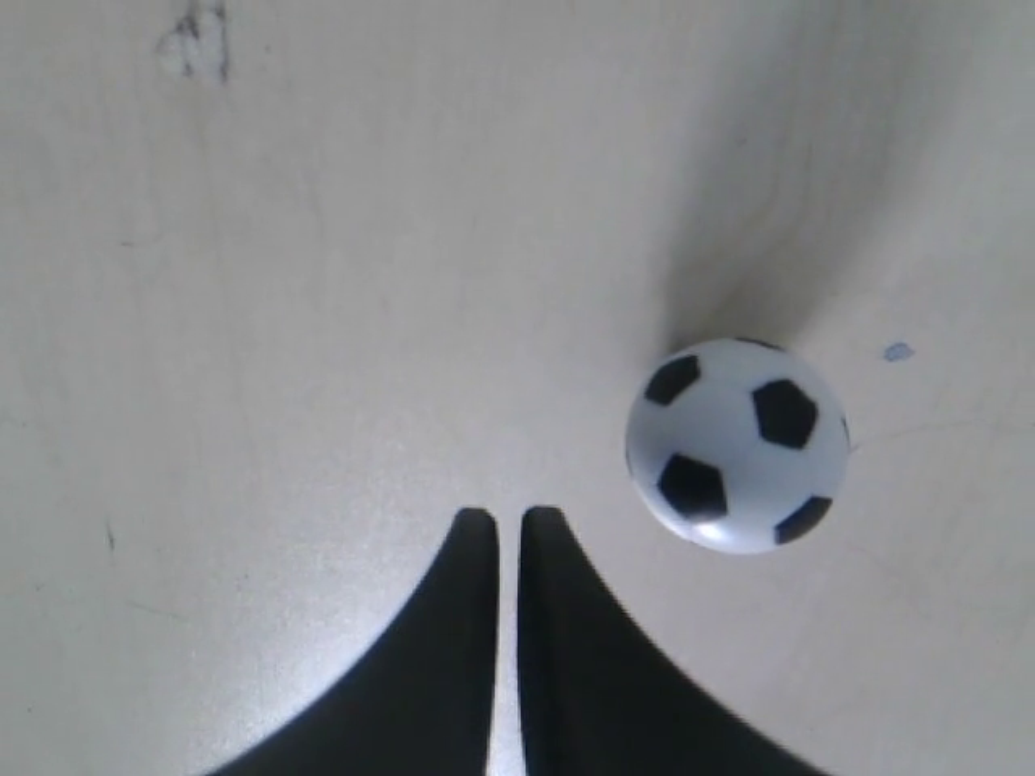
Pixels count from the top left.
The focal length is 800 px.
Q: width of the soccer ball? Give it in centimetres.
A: About 3.3 cm.
